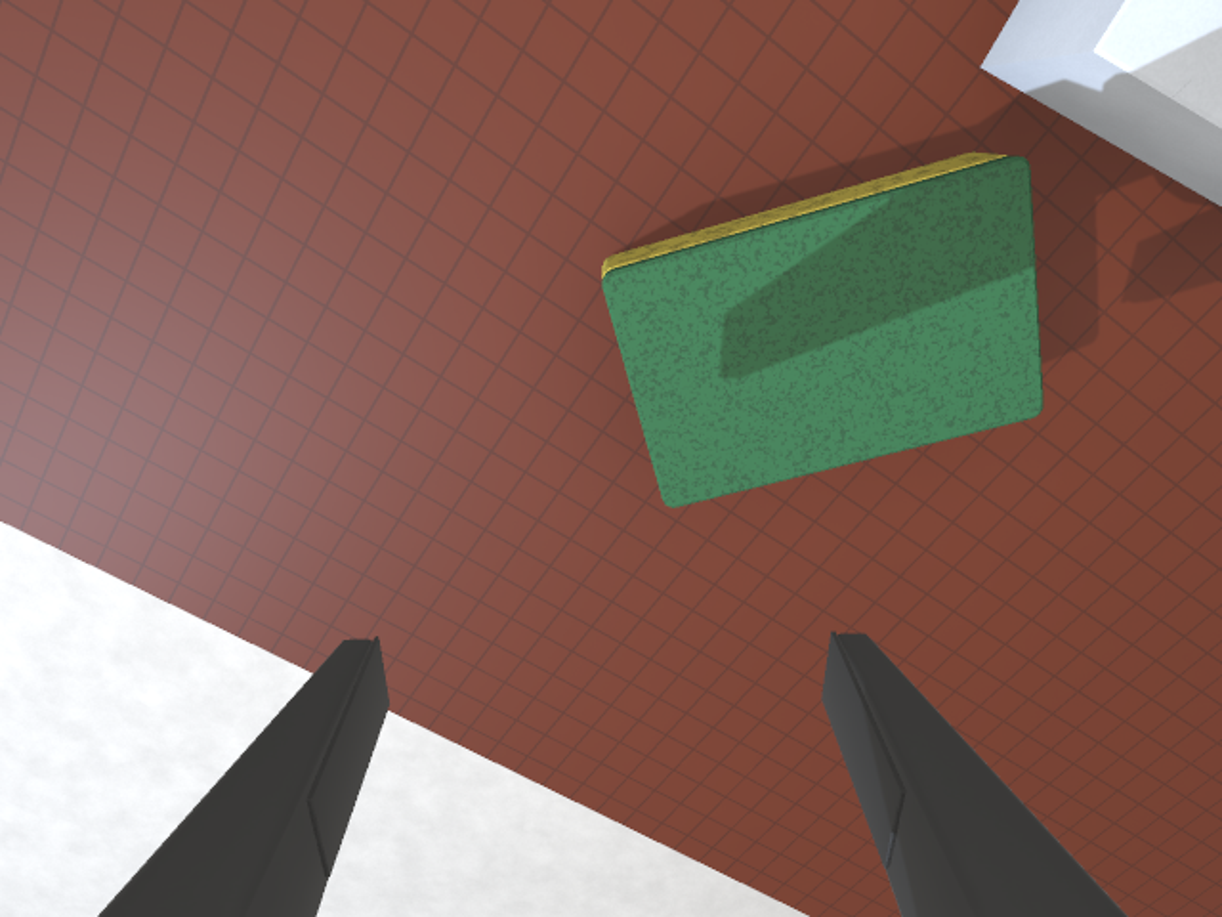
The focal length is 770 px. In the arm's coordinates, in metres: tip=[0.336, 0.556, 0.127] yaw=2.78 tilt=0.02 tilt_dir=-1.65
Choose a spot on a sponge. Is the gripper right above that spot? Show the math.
Sponge: pixel (833, 327)
Going straight down, the gripper lands at: (605, 445)
Gap right in the image ~ 0.060 m
Gap up in the image ~ 0.045 m
Image right, in the arm's axes = (cos(yaw), sin(yaw)) = (cos(2.78), sin(2.78)) = (-0.935, 0.354)
Image up, in the arm's axes = (-sin(yaw), cos(yaw)) = (-0.354, -0.935)
Move = gap right * image right + gap up * image up = 0.060 * (-0.935, 0.354) + 0.045 * (-0.354, -0.935) = (-0.072, -0.021) m
New position = tip + move = (0.336, 0.556) + (-0.072, -0.021) = (0.264, 0.535) m
Distance to move = sqrt((-0.072)**2 + (-0.021)**2) = 0.075 m
Lined up (within 0.02 m)? 0.075 >= 0.02, so no
